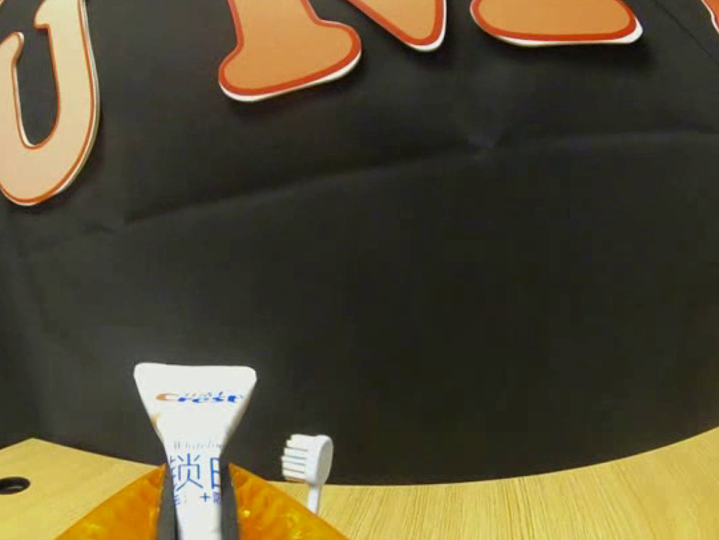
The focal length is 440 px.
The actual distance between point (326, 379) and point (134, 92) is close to 32cm.
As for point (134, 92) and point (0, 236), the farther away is point (0, 236).
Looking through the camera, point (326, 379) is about 32cm away.
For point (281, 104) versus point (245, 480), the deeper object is point (281, 104).
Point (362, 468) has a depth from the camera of 32cm.
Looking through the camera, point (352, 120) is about 28cm away.
